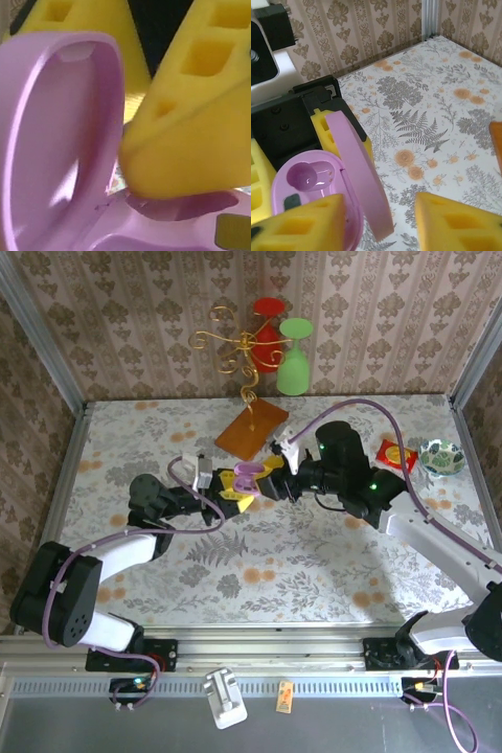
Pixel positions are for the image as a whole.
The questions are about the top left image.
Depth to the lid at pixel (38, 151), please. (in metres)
I'd estimate 0.076 metres.
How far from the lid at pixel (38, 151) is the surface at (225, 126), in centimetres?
That's roughly 3.6 centimetres.
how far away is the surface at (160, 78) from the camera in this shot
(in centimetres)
Looks like 9.1 centimetres.
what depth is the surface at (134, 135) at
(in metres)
Approximately 0.087 metres.
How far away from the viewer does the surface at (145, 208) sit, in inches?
Roughly 3.7 inches.
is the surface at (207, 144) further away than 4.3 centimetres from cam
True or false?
True.
